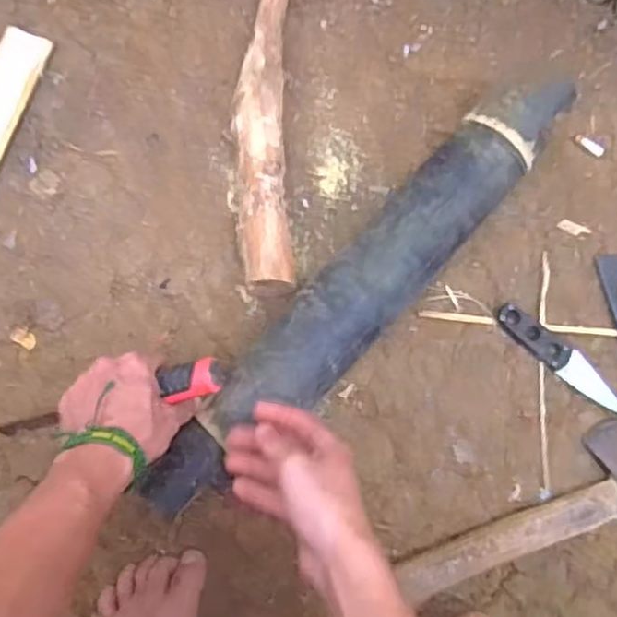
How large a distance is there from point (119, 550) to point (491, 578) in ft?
1.136

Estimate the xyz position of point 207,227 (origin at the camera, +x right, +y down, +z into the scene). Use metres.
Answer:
(-0.104, -0.083, 0.718)

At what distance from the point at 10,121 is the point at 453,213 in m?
0.462

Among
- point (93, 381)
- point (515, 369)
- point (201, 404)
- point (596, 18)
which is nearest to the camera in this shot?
point (93, 381)

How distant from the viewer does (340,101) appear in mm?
759

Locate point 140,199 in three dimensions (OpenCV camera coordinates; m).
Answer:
(-0.175, -0.113, 0.723)

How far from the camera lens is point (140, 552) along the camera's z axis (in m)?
0.660

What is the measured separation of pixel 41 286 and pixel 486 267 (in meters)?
0.449

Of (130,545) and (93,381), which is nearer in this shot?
(93,381)

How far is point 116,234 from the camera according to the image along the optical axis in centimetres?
71.4

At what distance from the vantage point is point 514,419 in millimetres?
691

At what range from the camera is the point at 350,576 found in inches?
17.84

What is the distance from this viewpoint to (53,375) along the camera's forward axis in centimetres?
68.5

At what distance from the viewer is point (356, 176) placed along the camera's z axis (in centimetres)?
74.3

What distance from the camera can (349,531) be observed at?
46.8 centimetres

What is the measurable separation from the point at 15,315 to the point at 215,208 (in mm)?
229

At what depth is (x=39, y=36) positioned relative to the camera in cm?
73.6

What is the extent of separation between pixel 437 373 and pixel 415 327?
49 millimetres

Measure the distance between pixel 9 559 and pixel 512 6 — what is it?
71.9cm

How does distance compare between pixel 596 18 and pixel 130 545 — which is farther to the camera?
pixel 596 18

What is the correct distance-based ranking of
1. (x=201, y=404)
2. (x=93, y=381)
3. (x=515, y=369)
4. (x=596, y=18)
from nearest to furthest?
1. (x=93, y=381)
2. (x=201, y=404)
3. (x=515, y=369)
4. (x=596, y=18)

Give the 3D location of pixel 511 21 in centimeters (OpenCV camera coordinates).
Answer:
(21.5, -30.7, 77.2)

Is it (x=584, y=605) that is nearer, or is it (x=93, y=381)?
(x=93, y=381)
